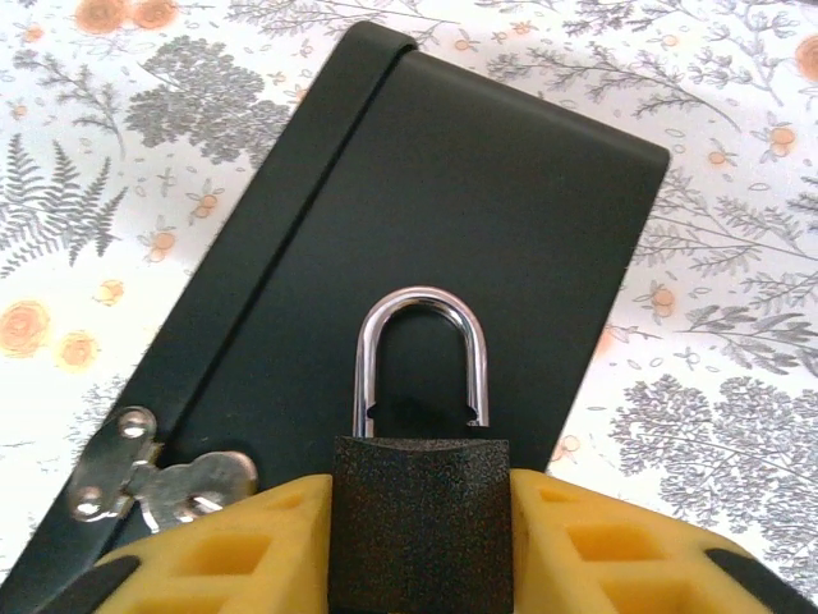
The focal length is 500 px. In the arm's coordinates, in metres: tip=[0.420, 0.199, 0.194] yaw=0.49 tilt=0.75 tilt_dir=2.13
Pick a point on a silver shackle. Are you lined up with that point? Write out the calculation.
Silver shackle: pixel (421, 301)
Spot straight below the gripper: (419, 497)
Error right in the picture ≈ 0.001 m
Error up in the picture ≈ 0.039 m
Picture right, in the arm's axes = (cos(yaw), sin(yaw)) = (cos(0.49), sin(0.49)) = (0.882, 0.471)
Picture up, in the arm's axes = (-sin(yaw), cos(yaw)) = (-0.471, 0.882)
Move = error right * picture right + error up * picture up = 0.001 * (0.882, 0.471) + 0.039 * (-0.471, 0.882) = (-0.017, 0.035) m
Goal = tip + move = (0.420, 0.199) + (-0.017, 0.035) = (0.403, 0.234) m
Length of the move = sqrt((-0.017)^2 + 0.035^2) = 0.039 m
Lined up (within 0.02 m)? 0.039 >= 0.02, so no
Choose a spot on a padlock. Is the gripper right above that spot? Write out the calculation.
Padlock: pixel (421, 525)
Spot straight below the gripper: (419, 497)
Error right in the picture ≈ 0.001 m
Error up in the picture ≈ -0.004 m
Picture right, in the arm's axes = (cos(yaw), sin(yaw)) = (cos(0.49), sin(0.49)) = (0.882, 0.471)
Picture up, in the arm's axes = (-sin(yaw), cos(yaw)) = (-0.471, 0.882)
Move = error right * picture right + error up * picture up = 0.001 * (0.882, 0.471) + (-0.004) * (-0.471, 0.882) = (0.003, -0.003) m
Goal = tip + move = (0.420, 0.199) + (0.003, -0.003) = (0.423, 0.196) m
Length of the move = sqrt(0.003^2 + (-0.003)^2) = 0.004 m
Lined up (within 0.02 m)? 0.004 < 0.02, so yes
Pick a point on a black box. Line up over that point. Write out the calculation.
Black box: pixel (486, 192)
Spot straight below the gripper: (419, 497)
Error right in the picture ≈ 0.017 m
Error up in the picture ≈ 0.064 m
Picture right, in the arm's axes = (cos(yaw), sin(yaw)) = (cos(0.49), sin(0.49)) = (0.882, 0.471)
Picture up, in the arm's axes = (-sin(yaw), cos(yaw)) = (-0.471, 0.882)
Move = error right * picture right + error up * picture up = 0.017 * (0.882, 0.471) + 0.064 * (-0.471, 0.882) = (-0.015, 0.064) m
Goal = tip + move = (0.420, 0.199) + (-0.015, 0.064) = (0.405, 0.263) m
Length of the move = sqrt((-0.015)^2 + 0.064^2) = 0.066 m
Already lined up (within 0.02 m)? 0.066 >= 0.02, so no
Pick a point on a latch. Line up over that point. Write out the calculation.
Latch: pixel (152, 475)
Spot straight below the gripper: (419, 497)
Error right in the picture ≈ -0.051 m
Error up in the picture ≈ 0.004 m
Picture right, in the arm's axes = (cos(yaw), sin(yaw)) = (cos(0.49), sin(0.49)) = (0.882, 0.471)
Picture up, in the arm's axes = (-sin(yaw), cos(yaw)) = (-0.471, 0.882)
Move = error right * picture right + error up * picture up = -0.051 * (0.882, 0.471) + 0.004 * (-0.471, 0.882) = (-0.047, -0.020) m
Goal = tip + move = (0.420, 0.199) + (-0.047, -0.020) = (0.373, 0.179) m
Length of the move = sqrt((-0.047)^2 + (-0.020)^2) = 0.051 m
Already lined up (within 0.02 m)? 0.051 >= 0.02, so no
